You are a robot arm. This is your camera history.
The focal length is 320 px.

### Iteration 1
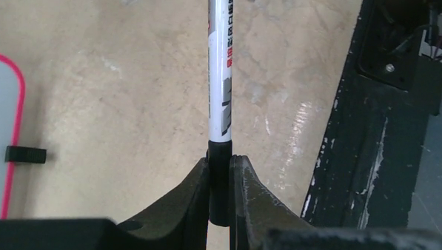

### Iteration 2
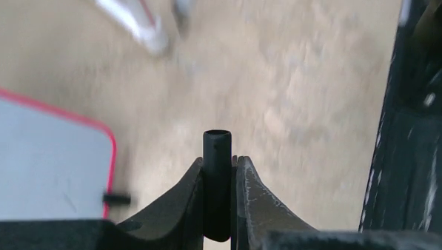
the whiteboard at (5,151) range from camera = 0.281 meters
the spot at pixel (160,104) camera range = 0.416 meters
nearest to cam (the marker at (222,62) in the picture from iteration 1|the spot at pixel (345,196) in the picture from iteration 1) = the marker at (222,62) in the picture from iteration 1
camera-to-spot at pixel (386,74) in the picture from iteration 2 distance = 0.386 meters
